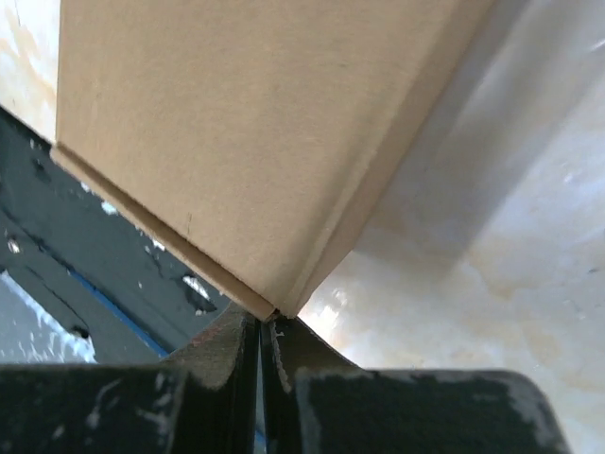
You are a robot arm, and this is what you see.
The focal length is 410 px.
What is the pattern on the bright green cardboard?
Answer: The cardboard isn't green; it is plain brown with no printed pattern.
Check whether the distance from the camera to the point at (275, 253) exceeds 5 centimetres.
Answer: Yep.
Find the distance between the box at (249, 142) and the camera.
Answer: Around 9.9 centimetres.
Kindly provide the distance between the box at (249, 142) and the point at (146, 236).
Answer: It comes to 11.4 centimetres.
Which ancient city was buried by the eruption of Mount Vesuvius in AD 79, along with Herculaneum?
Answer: Pompeii was buried by that eruption.
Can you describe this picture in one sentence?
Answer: A dark two-fingered gripper is at the corner of a plain brown cardboard object, above a glossy, pale marbled surface with a worn dark area to the left.
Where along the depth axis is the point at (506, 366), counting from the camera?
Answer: The camera is 13.2 centimetres from the point at (506, 366).
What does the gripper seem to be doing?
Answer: Gripping or handling a cardboard box
